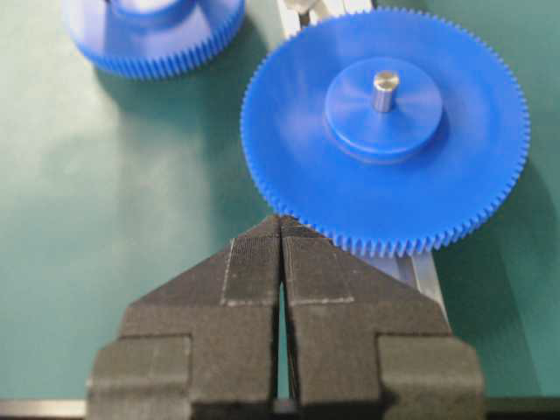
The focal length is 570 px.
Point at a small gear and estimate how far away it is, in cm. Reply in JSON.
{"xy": [133, 38], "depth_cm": 36.2}
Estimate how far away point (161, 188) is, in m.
0.34
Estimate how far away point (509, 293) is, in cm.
30.0
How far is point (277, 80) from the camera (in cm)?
30.6
